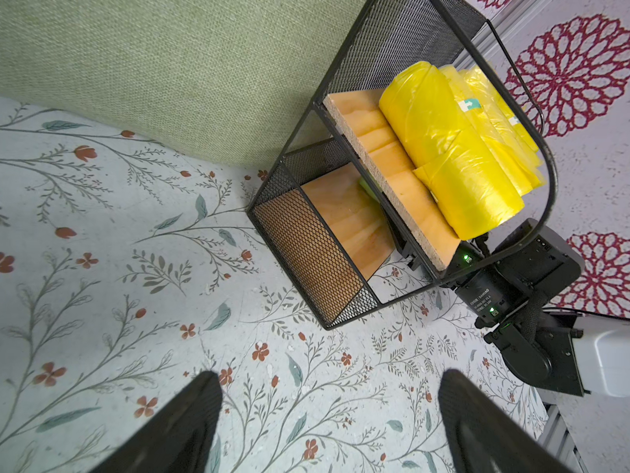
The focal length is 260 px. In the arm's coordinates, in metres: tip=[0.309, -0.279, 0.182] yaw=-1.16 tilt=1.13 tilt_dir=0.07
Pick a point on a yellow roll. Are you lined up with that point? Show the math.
Yellow roll: pixel (461, 173)
Going straight down, the gripper lands at: (213, 397)
Error right in the image ≈ 0.097 m
Error up in the image ≈ 0.132 m
Image right, in the arm's axes = (cos(yaw), sin(yaw)) = (cos(-1.16), sin(-1.16)) = (0.399, -0.917)
Image up, in the arm's axes = (-sin(yaw), cos(yaw)) = (0.917, 0.399)
Move = error right × image right + error up × image up = 0.097 × (0.399, -0.917) + 0.132 × (0.917, 0.399) = (0.160, -0.036) m
Goal = tip + move = (0.309, -0.279) + (0.160, -0.036) = (0.469, -0.315) m
Distance to move = √(0.160² + (-0.036)²) = 0.164 m
Lined up (within 0.02 m)? 0.164 ≥ 0.02, so no
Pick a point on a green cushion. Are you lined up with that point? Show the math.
Green cushion: pixel (204, 74)
Going straight down, the gripper lands at: (213, 397)
Error right in the image ≈ -0.079 m
Error up in the image ≈ 0.189 m
Image right, in the arm's axes = (cos(yaw), sin(yaw)) = (cos(-1.16), sin(-1.16)) = (0.399, -0.917)
Image up, in the arm's axes = (-sin(yaw), cos(yaw)) = (0.917, 0.399)
Move = error right × image right + error up × image up = -0.079 × (0.399, -0.917) + 0.189 × (0.917, 0.399) = (0.142, 0.148) m
Goal = tip + move = (0.309, -0.279) + (0.142, 0.148) = (0.451, -0.131) m
Distance to move = √(0.142² + 0.148²) = 0.205 m
Lined up (within 0.02 m)? 0.205 ≥ 0.02, so no
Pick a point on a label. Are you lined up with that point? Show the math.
Label: pixel (471, 105)
Going straight down, the gripper lands at: (213, 397)
Error right in the image ≈ 0.124 m
Error up in the image ≈ 0.212 m
Image right, in the arm's axes = (cos(yaw), sin(yaw)) = (cos(-1.16), sin(-1.16)) = (0.399, -0.917)
Image up, in the arm's axes = (-sin(yaw), cos(yaw)) = (0.917, 0.399)
Move = error right × image right + error up × image up = 0.124 × (0.399, -0.917) + 0.212 × (0.917, 0.399) = (0.244, -0.029) m
Goal = tip + move = (0.309, -0.279) + (0.244, -0.029) = (0.553, -0.308) m
Distance to move = √(0.244² + (-0.029)²) = 0.246 m
Lined up (within 0.02 m)? 0.246 ≥ 0.02, so no
